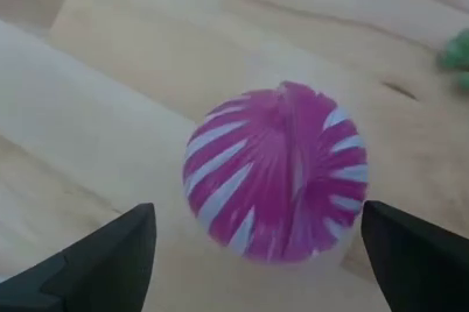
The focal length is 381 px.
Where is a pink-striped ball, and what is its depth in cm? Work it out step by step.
Position in the image: (275, 172)
Endpoints: (192, 210), (362, 140)
Size in the image = sqrt((362 - 192)**2 + (210 - 140)**2) = 184 px
Real size ~ 5.3 cm
Depth = focal length * real size / size in the image = 381 * 5.3 / 184 = 11.0 cm
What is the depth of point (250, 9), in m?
0.15
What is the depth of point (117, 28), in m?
0.16
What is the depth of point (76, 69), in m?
0.16
